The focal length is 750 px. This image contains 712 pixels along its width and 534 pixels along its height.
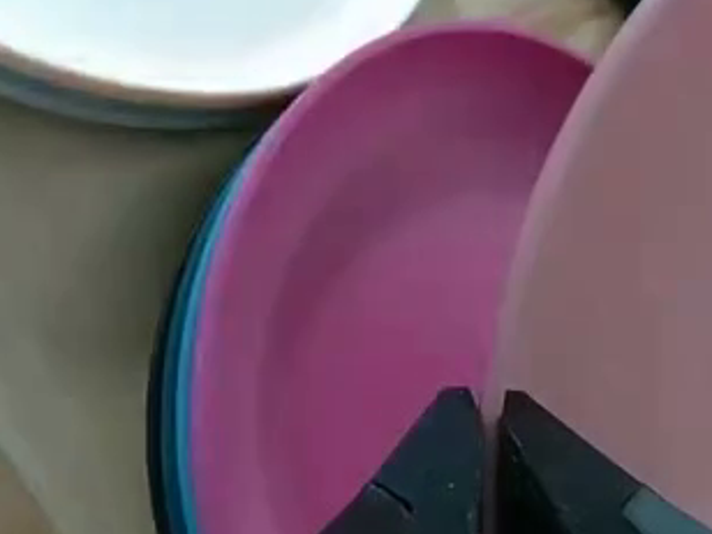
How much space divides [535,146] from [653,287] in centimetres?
11.8

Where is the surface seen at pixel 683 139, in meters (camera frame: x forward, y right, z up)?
(0.104, 0.047, 0.018)

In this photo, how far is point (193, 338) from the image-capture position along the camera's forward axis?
146 millimetres

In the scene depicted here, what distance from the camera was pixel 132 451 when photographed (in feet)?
0.583

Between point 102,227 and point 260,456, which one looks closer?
point 260,456

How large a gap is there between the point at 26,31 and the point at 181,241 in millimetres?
58

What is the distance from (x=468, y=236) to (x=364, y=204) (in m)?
0.037

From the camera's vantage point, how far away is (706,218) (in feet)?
0.355

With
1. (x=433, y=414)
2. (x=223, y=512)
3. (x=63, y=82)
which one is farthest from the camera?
(x=63, y=82)

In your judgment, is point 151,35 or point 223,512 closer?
point 223,512

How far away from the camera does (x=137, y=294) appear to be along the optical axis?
186 mm

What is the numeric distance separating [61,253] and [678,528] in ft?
0.505

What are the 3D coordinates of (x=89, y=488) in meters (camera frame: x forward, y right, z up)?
(0.171, -0.059, -0.050)

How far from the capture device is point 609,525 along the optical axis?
0.207 ft

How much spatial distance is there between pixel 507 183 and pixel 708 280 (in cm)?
10.9

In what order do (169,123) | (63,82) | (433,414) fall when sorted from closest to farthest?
(433,414)
(63,82)
(169,123)

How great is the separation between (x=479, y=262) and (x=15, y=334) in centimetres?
11.7

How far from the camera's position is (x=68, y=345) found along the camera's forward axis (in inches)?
6.93

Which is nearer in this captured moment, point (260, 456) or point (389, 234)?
point (260, 456)

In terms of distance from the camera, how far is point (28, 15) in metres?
0.177

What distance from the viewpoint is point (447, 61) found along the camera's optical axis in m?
0.186

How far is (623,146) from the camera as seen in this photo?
100 mm

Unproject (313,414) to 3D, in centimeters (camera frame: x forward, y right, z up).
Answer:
(16.9, -0.9, -3.3)
